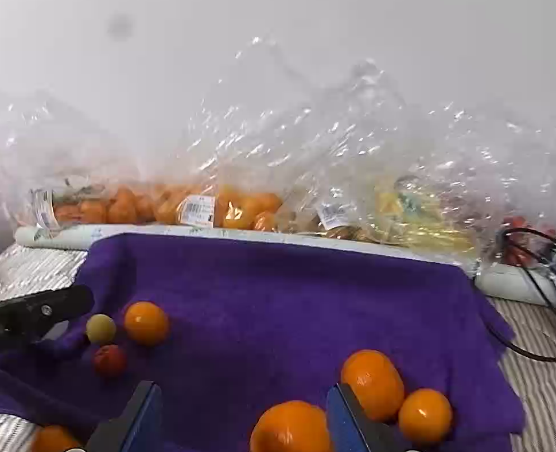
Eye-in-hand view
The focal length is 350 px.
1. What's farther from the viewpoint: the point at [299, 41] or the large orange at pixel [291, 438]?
The point at [299, 41]
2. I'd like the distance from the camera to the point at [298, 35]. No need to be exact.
40 centimeters
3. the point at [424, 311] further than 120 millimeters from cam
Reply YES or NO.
YES
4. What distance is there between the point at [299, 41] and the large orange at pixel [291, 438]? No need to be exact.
43 centimeters
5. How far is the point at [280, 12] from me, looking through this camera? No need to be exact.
39 centimeters
